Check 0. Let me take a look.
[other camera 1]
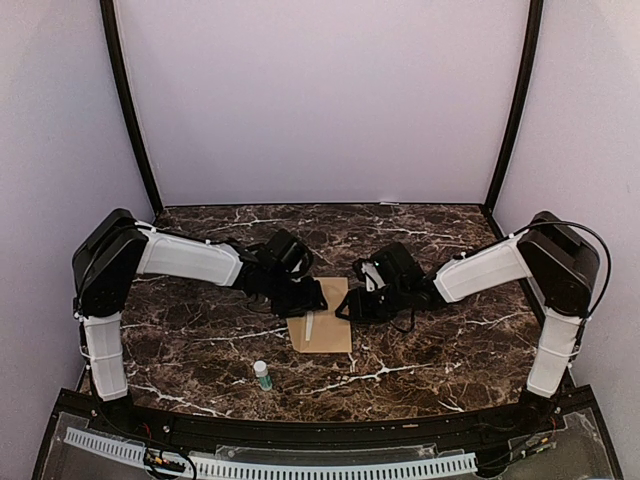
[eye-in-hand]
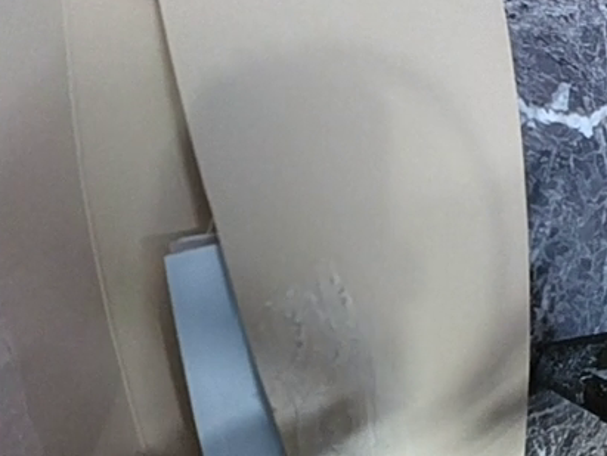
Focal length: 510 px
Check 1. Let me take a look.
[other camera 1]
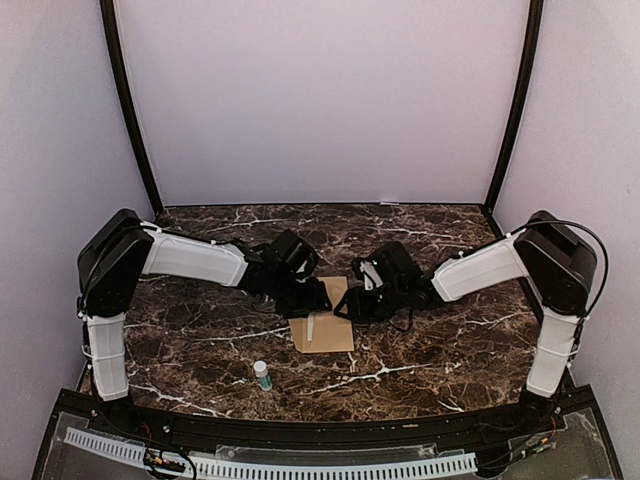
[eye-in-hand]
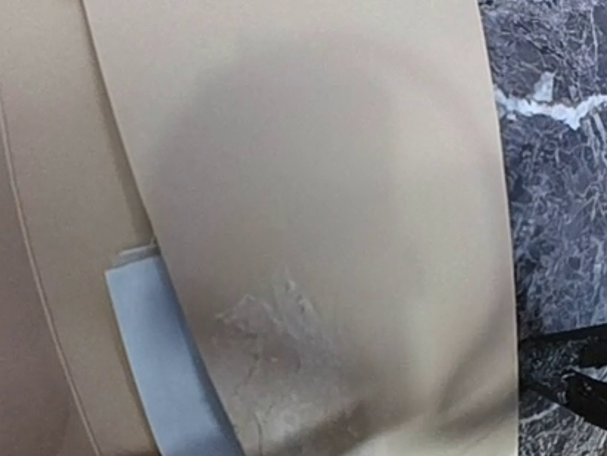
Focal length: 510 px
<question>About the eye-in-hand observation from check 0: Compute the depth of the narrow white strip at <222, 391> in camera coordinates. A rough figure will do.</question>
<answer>97 mm</answer>
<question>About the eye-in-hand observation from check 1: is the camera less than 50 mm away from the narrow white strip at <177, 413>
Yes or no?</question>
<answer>no</answer>
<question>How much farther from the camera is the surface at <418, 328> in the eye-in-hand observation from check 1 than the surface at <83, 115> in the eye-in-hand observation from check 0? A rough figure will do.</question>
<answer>33 mm</answer>
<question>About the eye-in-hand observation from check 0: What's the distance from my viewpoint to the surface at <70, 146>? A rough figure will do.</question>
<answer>83 mm</answer>
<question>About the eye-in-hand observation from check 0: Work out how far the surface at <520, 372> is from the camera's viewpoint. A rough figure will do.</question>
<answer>139 mm</answer>
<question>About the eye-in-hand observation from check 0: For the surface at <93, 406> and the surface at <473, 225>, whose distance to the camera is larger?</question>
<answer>the surface at <473, 225></answer>
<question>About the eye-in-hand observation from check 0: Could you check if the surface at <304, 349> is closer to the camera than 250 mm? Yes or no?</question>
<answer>yes</answer>
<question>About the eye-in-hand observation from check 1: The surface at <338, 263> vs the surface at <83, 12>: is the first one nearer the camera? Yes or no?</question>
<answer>no</answer>
